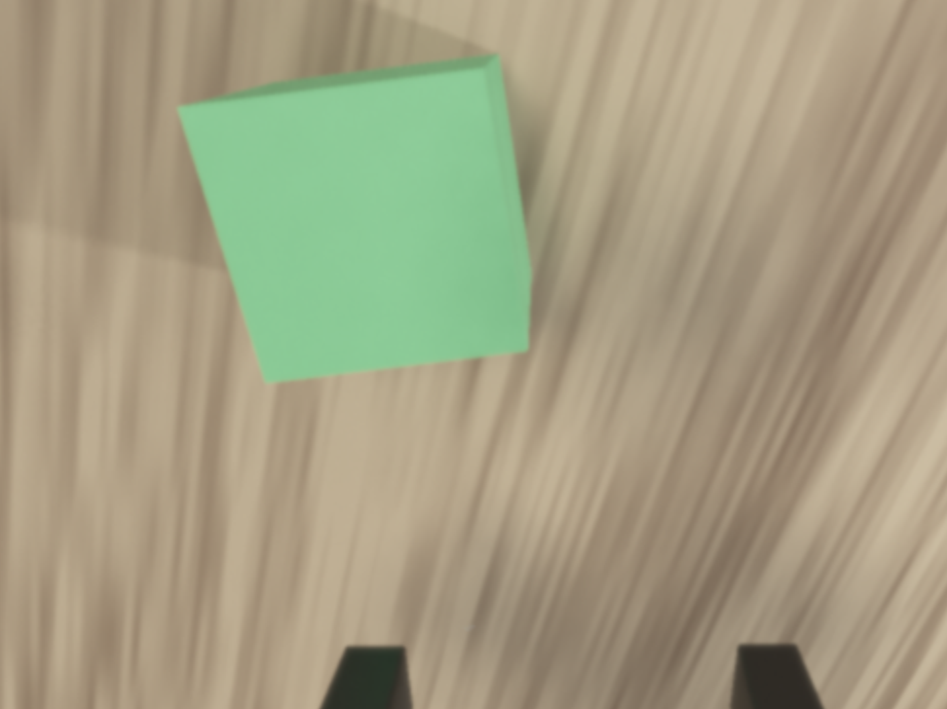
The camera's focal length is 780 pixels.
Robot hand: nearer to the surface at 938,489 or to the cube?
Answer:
cube
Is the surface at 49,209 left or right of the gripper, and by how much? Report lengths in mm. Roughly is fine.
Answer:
left 87
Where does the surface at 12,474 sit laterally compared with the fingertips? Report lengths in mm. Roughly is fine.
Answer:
left 108
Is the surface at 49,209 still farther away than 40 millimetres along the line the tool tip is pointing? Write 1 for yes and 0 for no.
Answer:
1
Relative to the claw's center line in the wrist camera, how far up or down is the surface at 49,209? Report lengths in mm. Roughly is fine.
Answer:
up 44
